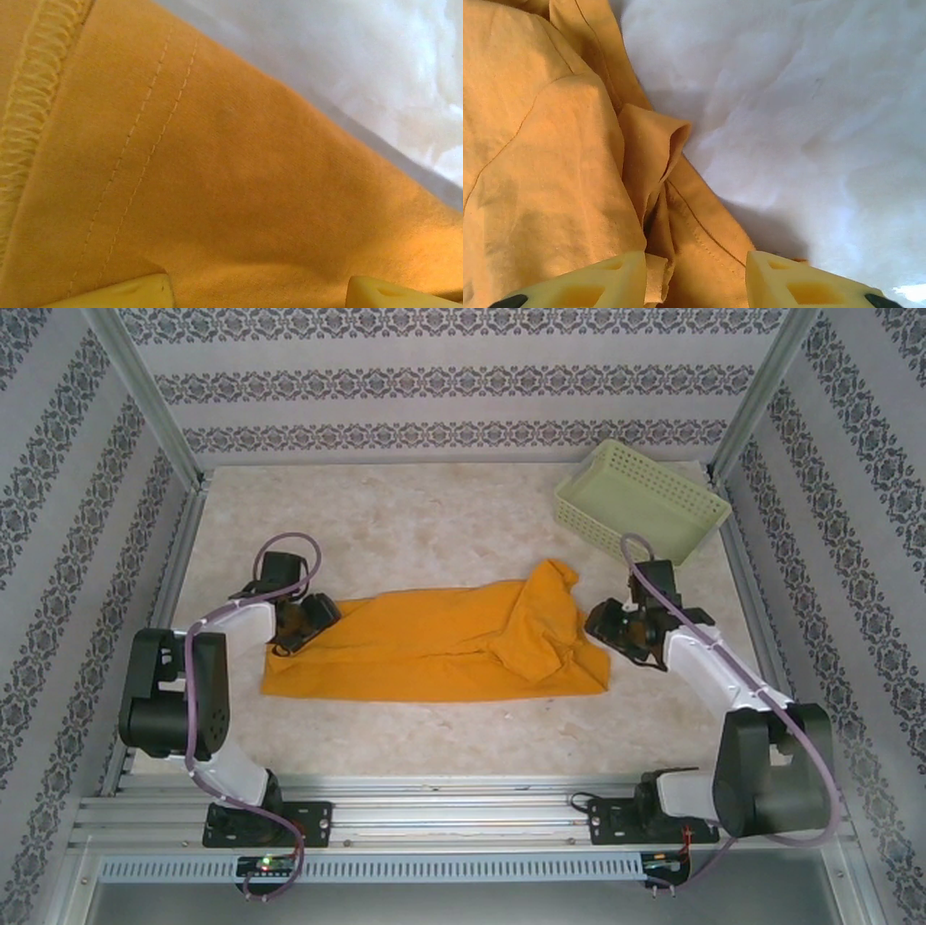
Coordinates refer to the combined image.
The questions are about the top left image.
Prompt: From the camera, how far is the double-stitched hem at 139,139?
Response: 82 mm

Prompt: Is the double-stitched hem at 139,139 right of the gripper or left of it?
Response: Left

